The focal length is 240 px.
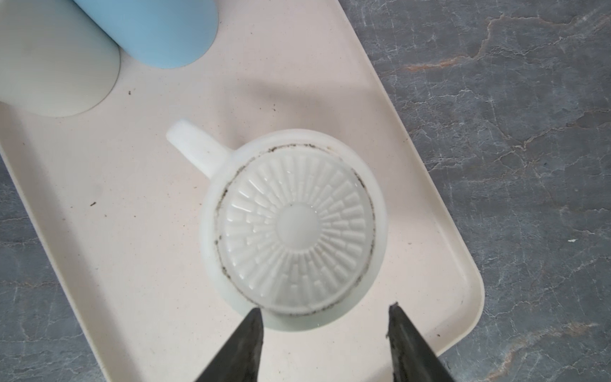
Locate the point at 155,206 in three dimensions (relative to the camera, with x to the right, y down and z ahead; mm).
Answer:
(-115, 11, 195)

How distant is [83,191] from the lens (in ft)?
0.64

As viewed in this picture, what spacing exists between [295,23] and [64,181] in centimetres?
21.8

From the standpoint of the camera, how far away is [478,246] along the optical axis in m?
0.20

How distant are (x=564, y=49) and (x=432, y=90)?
15.8cm

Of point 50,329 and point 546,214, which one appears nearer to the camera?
point 50,329

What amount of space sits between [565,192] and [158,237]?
0.36 m

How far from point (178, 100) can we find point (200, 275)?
132 mm

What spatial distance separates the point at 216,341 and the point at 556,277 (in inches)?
11.72

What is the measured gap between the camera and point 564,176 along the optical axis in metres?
0.21

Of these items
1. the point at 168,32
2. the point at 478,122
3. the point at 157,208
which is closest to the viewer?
the point at 168,32

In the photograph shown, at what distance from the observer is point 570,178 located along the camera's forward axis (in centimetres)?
21.5

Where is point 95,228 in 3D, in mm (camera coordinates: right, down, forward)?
(-156, 25, 191)

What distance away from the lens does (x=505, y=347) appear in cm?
19.7

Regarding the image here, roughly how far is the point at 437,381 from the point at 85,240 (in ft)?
0.77

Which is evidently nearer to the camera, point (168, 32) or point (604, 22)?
point (168, 32)

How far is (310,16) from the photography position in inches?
8.48

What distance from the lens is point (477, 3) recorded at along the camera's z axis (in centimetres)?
22.8

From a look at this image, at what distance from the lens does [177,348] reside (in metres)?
0.19

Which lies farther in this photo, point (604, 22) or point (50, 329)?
point (604, 22)

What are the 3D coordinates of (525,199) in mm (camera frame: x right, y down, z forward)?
(207, 8, 211)

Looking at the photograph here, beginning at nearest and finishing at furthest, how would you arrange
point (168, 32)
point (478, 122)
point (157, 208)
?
1. point (168, 32)
2. point (157, 208)
3. point (478, 122)

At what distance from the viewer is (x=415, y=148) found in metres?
0.21
